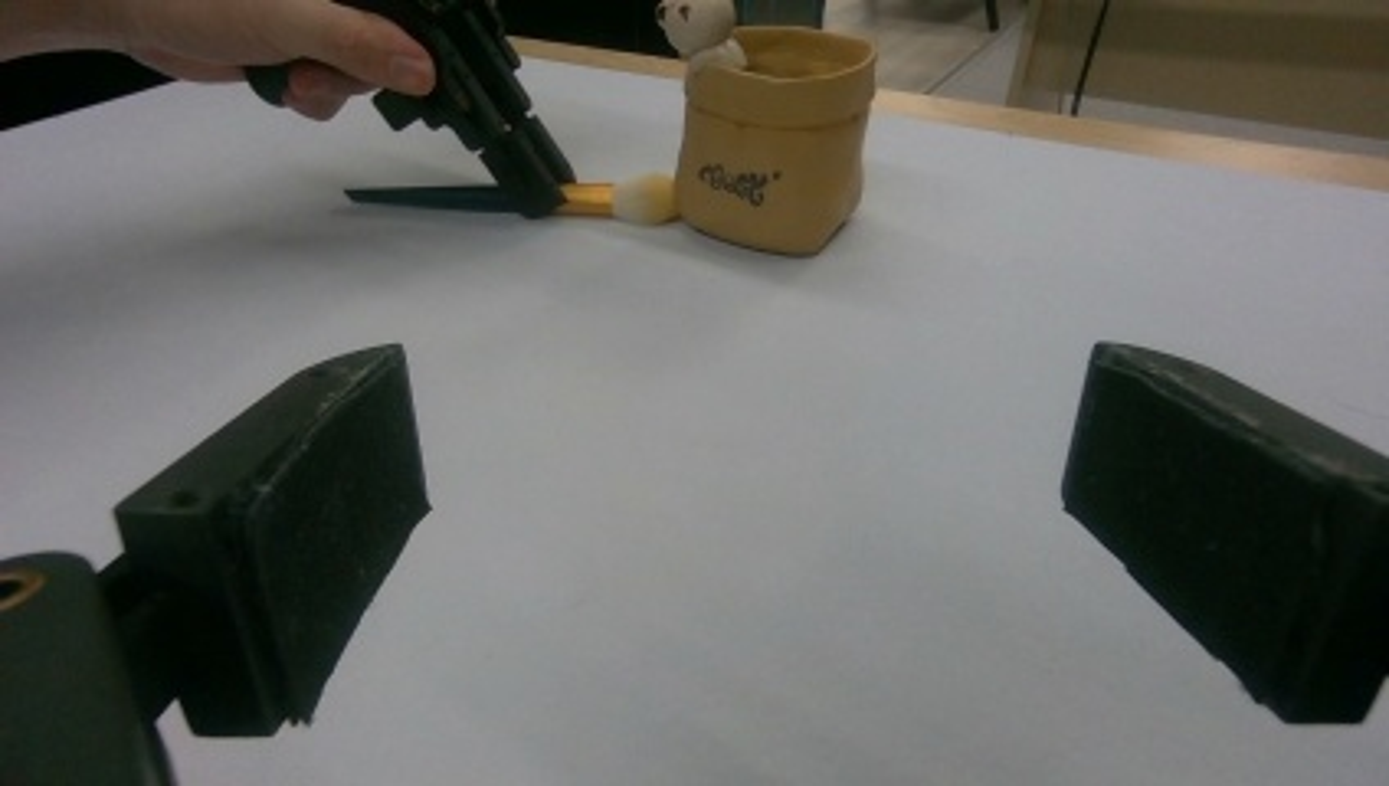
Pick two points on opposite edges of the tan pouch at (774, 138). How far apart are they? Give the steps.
Physical size ~ 7.4 cm
Edge pixels: (687, 130), (863, 147)
Apparent size = sqrt((863 - 687)**2 + (147 - 130)**2) = 177 px
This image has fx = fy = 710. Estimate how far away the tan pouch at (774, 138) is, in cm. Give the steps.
Distance = focal length * physical size / apparent size = 710 * 7.4 / 177 = 29.7 cm
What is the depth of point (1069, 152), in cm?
38.2
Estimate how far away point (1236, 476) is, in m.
0.070
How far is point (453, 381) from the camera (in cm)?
26.2
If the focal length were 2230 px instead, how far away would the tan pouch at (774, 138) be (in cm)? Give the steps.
Distance = focal length * physical size / apparent size = 2230 * 7.4 / 177 = 93.2 cm
